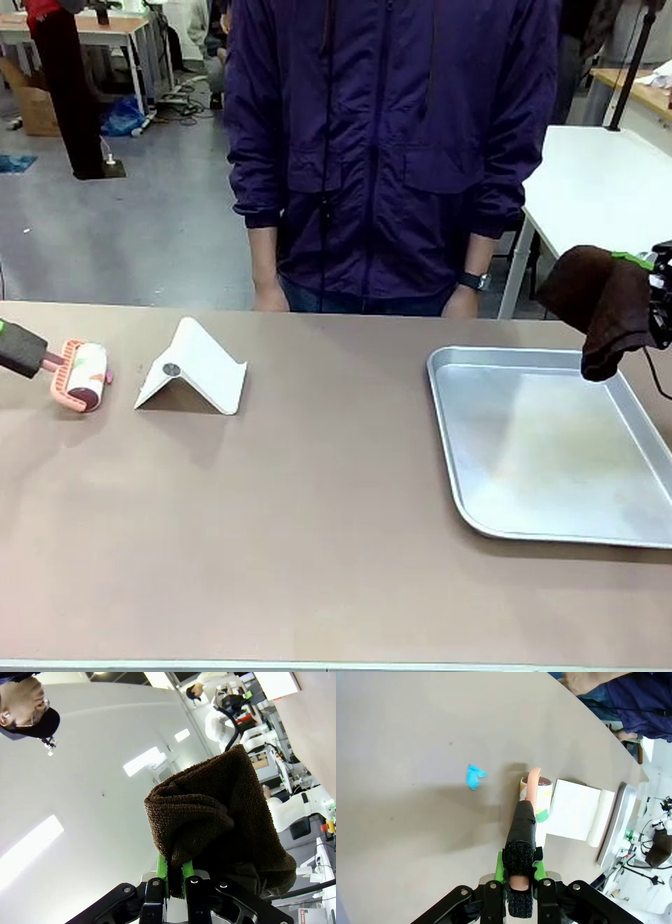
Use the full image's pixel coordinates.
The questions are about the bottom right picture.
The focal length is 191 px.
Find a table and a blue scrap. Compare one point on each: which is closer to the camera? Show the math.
Table: pixel (399, 751), depth ≈ 15.6 cm
Blue scrap: pixel (474, 776), depth ≈ 21.8 cm
Comparison: 15.6 < 21.8
Closer: table
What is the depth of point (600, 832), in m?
0.318
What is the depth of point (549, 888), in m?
0.093
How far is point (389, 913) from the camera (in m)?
0.187
